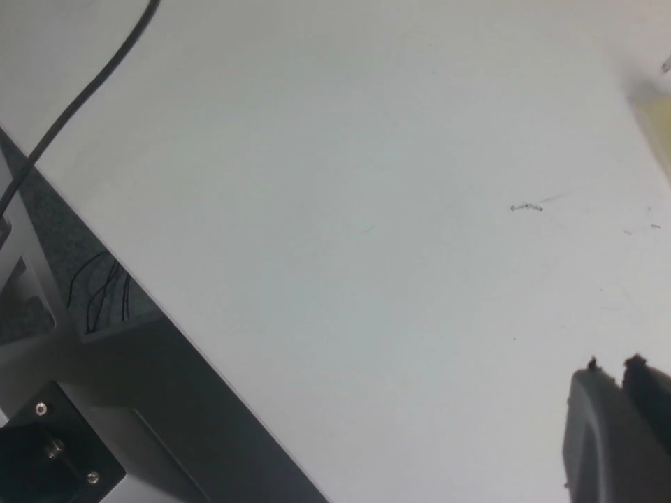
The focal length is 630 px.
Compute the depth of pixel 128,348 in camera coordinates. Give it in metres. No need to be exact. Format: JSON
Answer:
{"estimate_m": 0.59}
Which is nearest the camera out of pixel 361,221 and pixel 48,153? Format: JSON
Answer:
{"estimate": "pixel 361,221"}
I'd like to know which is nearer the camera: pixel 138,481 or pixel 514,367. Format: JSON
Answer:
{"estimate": "pixel 514,367"}
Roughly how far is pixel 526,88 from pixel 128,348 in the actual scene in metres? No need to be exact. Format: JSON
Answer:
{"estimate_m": 0.42}
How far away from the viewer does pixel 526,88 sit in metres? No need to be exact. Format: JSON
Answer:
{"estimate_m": 0.35}
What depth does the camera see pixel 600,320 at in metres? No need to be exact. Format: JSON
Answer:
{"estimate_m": 0.32}
